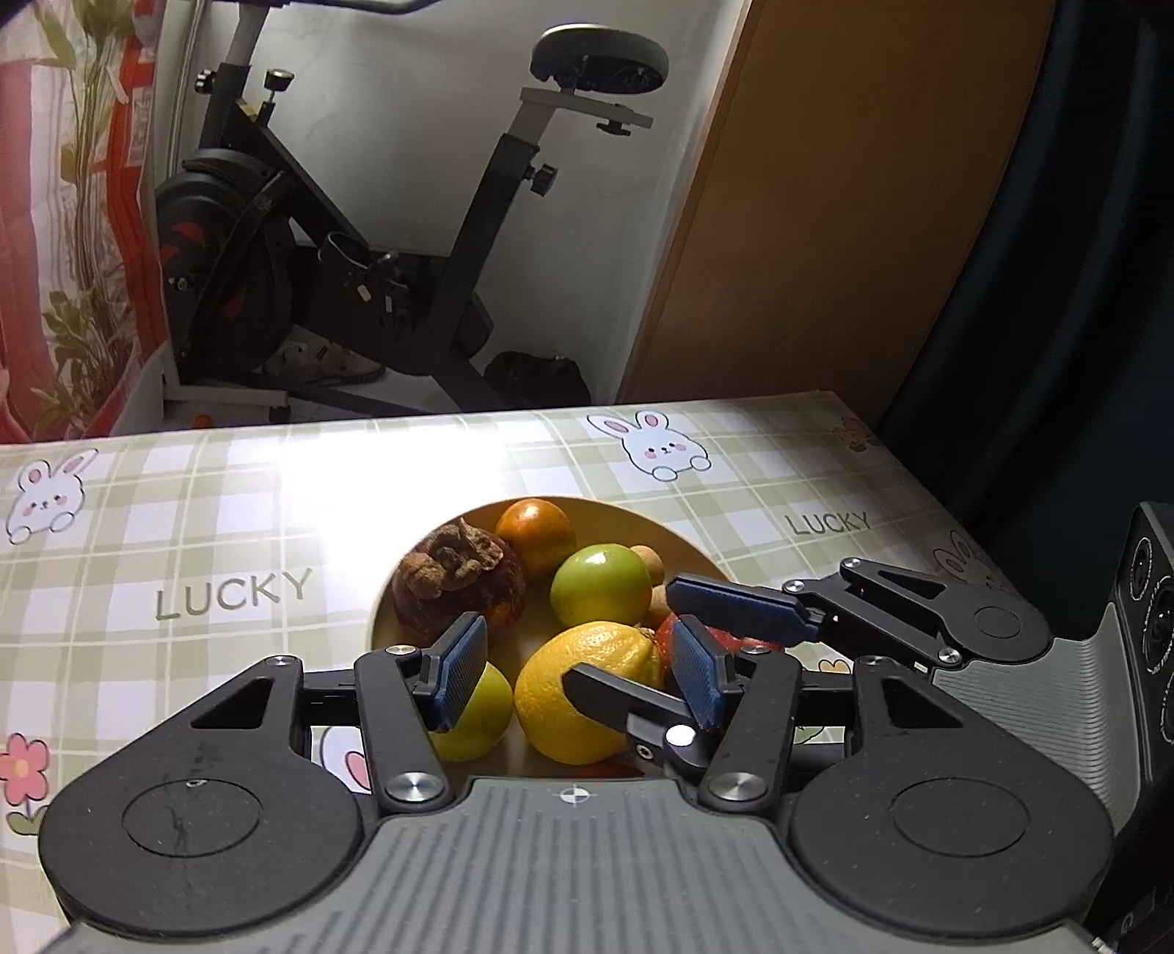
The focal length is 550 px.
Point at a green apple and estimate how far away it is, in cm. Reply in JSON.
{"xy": [600, 595], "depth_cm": 24.8}
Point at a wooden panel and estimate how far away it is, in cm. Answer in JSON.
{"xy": [808, 221], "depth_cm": 46.4}
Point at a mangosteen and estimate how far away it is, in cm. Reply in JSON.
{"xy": [459, 588], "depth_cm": 21.9}
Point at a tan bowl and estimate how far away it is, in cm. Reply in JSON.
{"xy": [683, 547], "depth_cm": 30.6}
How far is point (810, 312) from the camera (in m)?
0.530
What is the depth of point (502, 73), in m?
0.853
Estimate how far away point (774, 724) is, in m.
0.074
